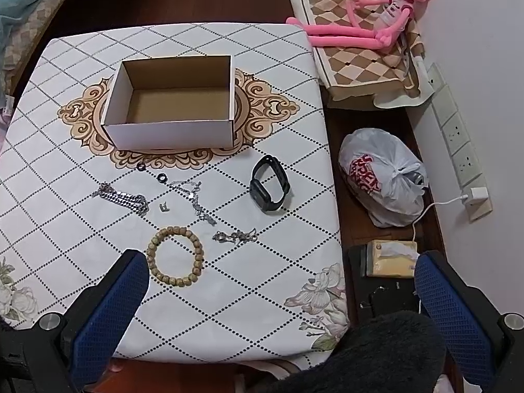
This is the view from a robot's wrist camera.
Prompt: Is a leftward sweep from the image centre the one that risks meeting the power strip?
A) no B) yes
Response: A)

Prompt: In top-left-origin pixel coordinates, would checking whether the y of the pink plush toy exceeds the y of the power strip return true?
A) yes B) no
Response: B)

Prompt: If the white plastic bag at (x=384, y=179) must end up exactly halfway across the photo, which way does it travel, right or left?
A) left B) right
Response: A)

